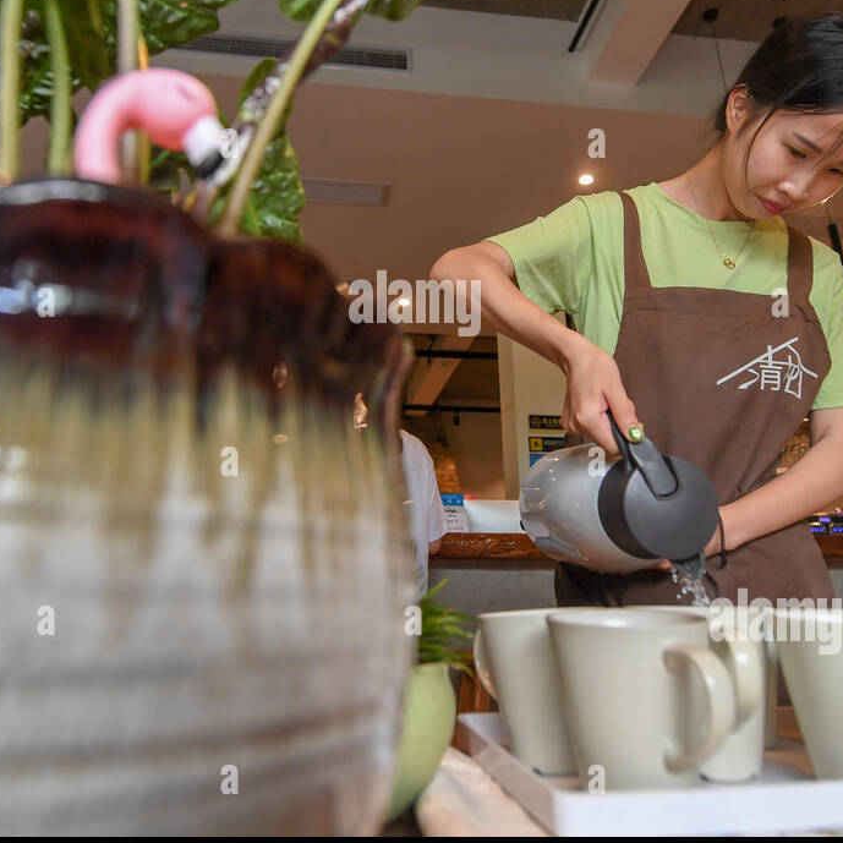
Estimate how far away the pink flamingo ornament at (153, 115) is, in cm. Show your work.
Edge pixels: (74, 141), (230, 142)
Actual size ≈ 5.0 cm
Size in pixels = √((230 − 74)² + (142 − 141)²) = 156 px
Focal length ≈ 860 px
Depth = focal length × actual size / size in pixels = 860 × 5.0 / 156 = 27.6 cm
